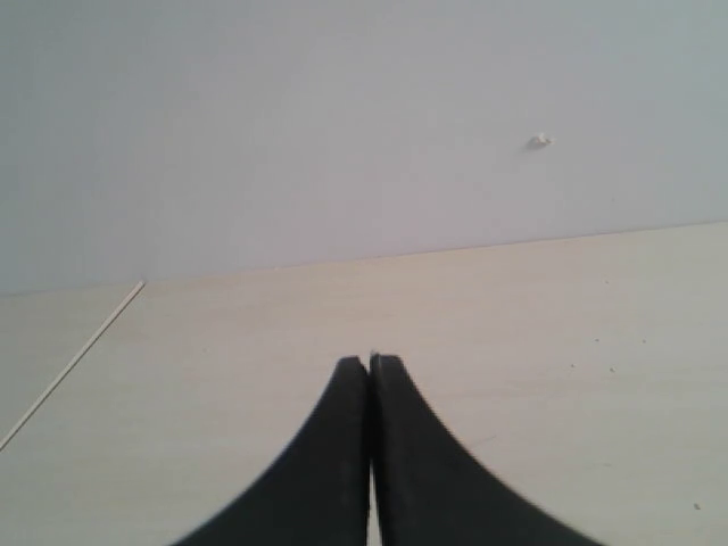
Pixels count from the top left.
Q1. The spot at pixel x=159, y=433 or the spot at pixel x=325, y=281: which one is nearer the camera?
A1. The spot at pixel x=159, y=433.

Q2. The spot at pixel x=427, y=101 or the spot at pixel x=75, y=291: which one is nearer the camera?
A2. The spot at pixel x=427, y=101.

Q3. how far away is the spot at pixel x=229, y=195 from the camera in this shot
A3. Approximately 668mm.

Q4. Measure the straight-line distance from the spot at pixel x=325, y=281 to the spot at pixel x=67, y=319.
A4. Approximately 308mm.

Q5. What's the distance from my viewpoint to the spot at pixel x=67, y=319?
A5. Approximately 668mm.

